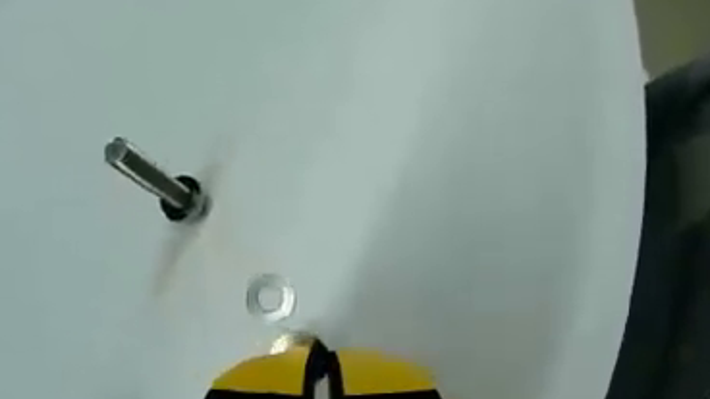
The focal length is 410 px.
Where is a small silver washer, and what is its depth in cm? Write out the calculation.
Location: (271, 295)
Edges: (245, 297), (294, 297)
Apparent span = 294 − 245 = 49 px
Real span ≈ 2.0 cm
Distance from the camera = focal length × real span / apparent span = 410 × 2.0 / 49 = 16.7 cm
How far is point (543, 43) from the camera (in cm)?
18.1
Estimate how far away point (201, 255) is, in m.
0.166
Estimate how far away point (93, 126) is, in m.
0.196
